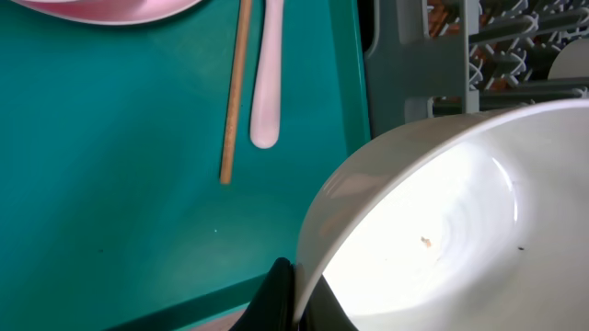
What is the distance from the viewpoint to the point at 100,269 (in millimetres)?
208

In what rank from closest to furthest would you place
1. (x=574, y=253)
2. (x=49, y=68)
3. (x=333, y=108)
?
(x=574, y=253) → (x=49, y=68) → (x=333, y=108)

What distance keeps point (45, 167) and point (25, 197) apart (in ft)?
0.073

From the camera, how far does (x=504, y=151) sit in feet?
0.336

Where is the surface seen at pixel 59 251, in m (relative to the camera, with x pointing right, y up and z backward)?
(-0.158, -0.057, -0.198)

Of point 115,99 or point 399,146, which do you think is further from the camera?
point 115,99

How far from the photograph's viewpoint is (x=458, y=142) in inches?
2.40

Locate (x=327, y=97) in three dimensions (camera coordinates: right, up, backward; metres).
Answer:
(0.026, 0.055, -0.240)

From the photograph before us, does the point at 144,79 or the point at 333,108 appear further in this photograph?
the point at 333,108

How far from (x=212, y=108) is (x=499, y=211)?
179 millimetres

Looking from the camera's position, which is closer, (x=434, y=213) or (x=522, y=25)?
(x=434, y=213)

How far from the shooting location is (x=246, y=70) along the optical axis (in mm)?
213

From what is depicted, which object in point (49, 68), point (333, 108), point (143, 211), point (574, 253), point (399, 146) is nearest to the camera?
point (399, 146)

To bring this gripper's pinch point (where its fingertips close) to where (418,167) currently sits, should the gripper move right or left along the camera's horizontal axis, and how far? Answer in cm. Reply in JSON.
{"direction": "right", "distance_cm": 2.6}

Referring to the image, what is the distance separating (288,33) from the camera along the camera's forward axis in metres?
0.220

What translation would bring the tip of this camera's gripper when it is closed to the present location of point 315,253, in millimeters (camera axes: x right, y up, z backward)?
(6, 13, 25)

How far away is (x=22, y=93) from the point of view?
175mm

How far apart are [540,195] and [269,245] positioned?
0.614 feet

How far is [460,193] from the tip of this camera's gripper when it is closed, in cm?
6.9

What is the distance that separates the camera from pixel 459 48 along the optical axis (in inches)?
6.27

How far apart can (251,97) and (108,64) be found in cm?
9.3

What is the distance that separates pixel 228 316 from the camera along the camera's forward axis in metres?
0.249

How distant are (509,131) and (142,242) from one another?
224 mm

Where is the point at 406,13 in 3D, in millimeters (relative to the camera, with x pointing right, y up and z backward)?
(70, 97, -188)

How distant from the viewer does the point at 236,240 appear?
237 mm

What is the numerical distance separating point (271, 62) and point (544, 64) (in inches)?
10.41

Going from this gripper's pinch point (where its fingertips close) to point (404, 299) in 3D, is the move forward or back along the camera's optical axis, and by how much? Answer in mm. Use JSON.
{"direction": "forward", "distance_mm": 31}
